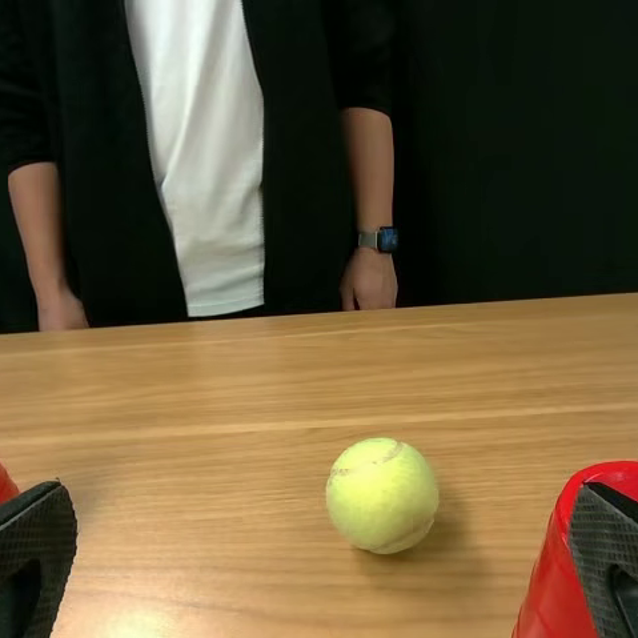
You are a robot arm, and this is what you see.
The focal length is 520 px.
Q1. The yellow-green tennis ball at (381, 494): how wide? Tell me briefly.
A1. About 6.4 centimeters, judging by the image.

